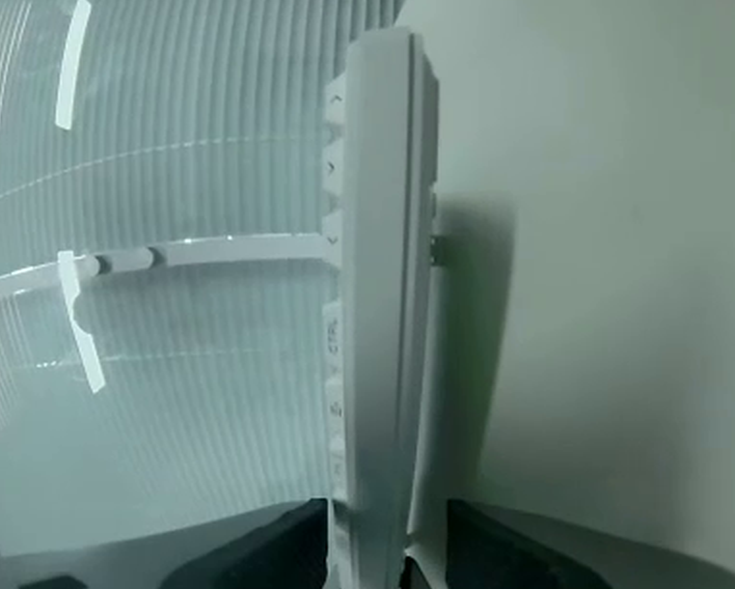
Would the spot at pixel (307, 433) be farther from the viewpoint than the spot at pixel (137, 327)?
yep

distance camera the spot at pixel (294, 207)
In millimetres, please.
417 mm

what is distance of the spot at pixel (228, 452) to the camera
In millimetres, please.
457 mm

Does the gap between the lens and the spot at pixel (271, 489) exceed 800 mm?
nope

Let me check the distance from the spot at pixel (259, 381) to the spot at pixel (137, 327). In millimetres, please.
217 mm

Tell me how far it is between the spot at pixel (294, 207) and the spot at pixel (307, 433). In millimetres, please.
375 mm

Estimate depth: the spot at pixel (259, 381). In millimetres, please.
452 mm

